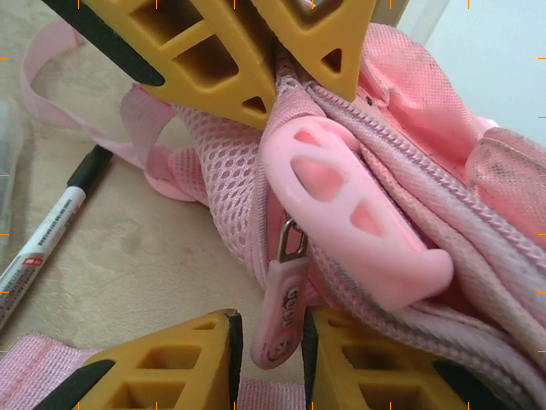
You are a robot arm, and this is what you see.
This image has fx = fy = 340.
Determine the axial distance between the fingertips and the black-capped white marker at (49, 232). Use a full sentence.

The approach depth from the fingertips to the black-capped white marker at (49, 232) is about 63 millimeters.

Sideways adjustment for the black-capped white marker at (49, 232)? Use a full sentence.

The horizontal offset in the image from the tool tip to the black-capped white marker at (49, 232) is 105 millimeters left.

